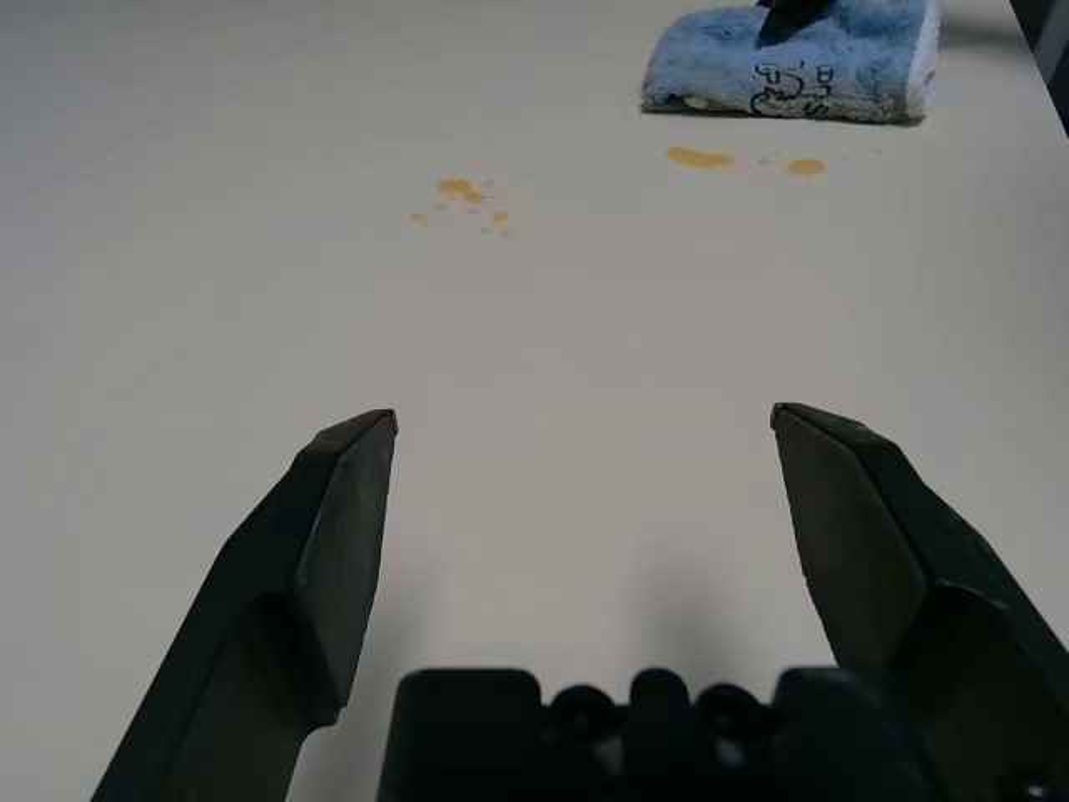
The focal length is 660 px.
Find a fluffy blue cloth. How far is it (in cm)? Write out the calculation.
Position in the image: (859, 62)
Opposite edges: (650, 61), (934, 61)
Apparent size = 934 - 650 = 284 px
True size ≈ 16.4 cm
Depth = focal length × true size / apparent size = 660 × 16.4 / 284 = 38.1 cm
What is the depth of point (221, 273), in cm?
30.5
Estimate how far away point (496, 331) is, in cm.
26.1
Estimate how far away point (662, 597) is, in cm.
17.2
